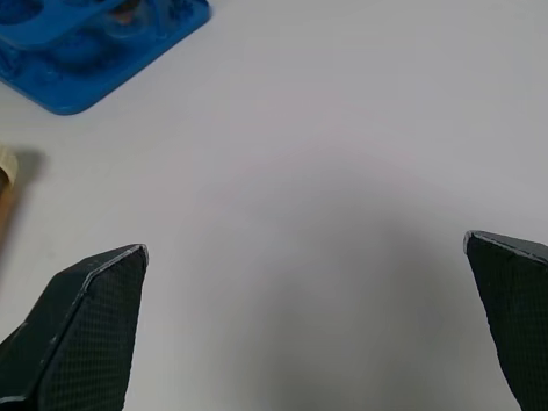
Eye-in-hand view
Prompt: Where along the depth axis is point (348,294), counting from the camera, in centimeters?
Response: About 18.0 cm.

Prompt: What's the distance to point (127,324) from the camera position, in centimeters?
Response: About 8.5 cm.

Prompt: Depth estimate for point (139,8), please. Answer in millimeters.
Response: About 291 mm.

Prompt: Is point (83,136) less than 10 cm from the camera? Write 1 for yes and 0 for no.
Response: 0

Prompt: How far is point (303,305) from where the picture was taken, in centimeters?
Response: About 17.9 cm.

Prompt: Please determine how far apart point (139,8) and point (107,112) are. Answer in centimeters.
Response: About 7.7 cm.

